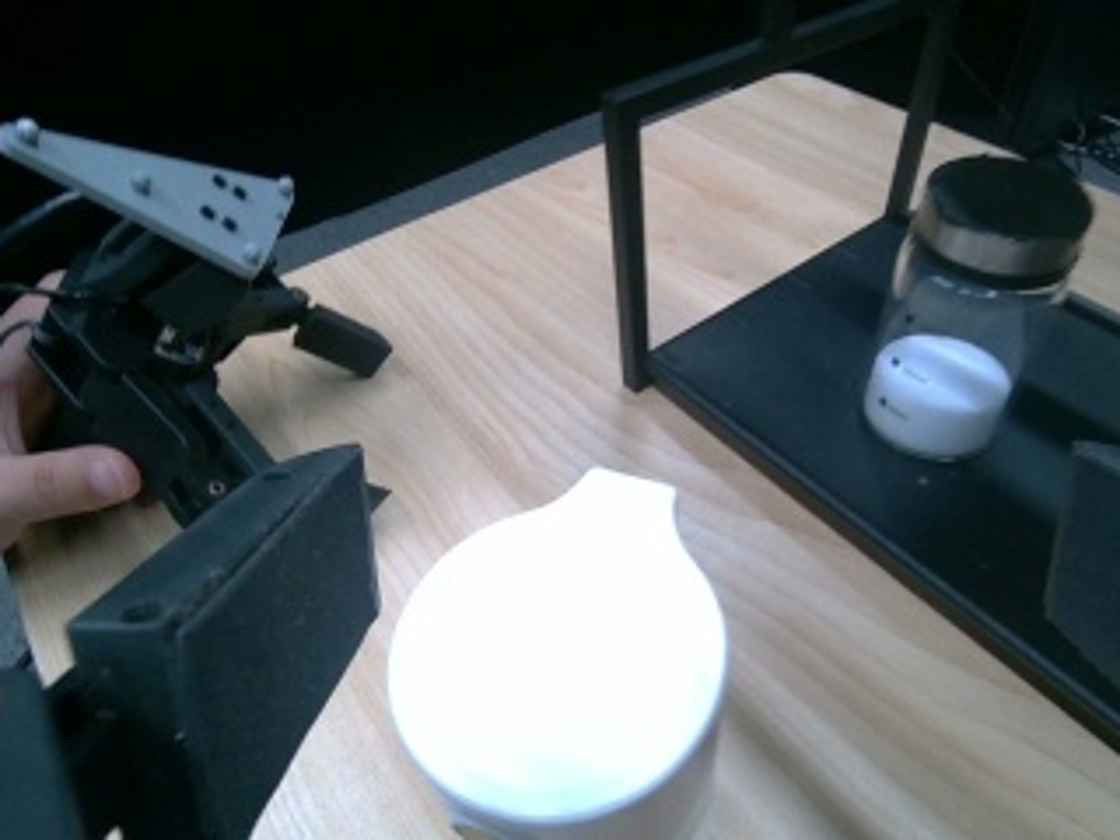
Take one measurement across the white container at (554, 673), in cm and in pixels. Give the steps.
Physical span ≈ 5.8 cm
Opposite edges: (390, 654), (729, 654)
Span in the image = 729 - 390 = 339 px
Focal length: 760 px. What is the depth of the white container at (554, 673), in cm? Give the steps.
Depth = focal length · physical span / span in the image = 760 · 5.8 / 339 = 13.0 cm
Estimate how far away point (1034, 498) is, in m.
0.296
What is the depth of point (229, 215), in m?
0.255
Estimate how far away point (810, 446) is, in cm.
31.8
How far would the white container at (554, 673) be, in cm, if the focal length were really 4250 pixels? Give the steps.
Depth = focal length · physical span / span in the image = 4250 · 5.8 / 339 = 72.7 cm
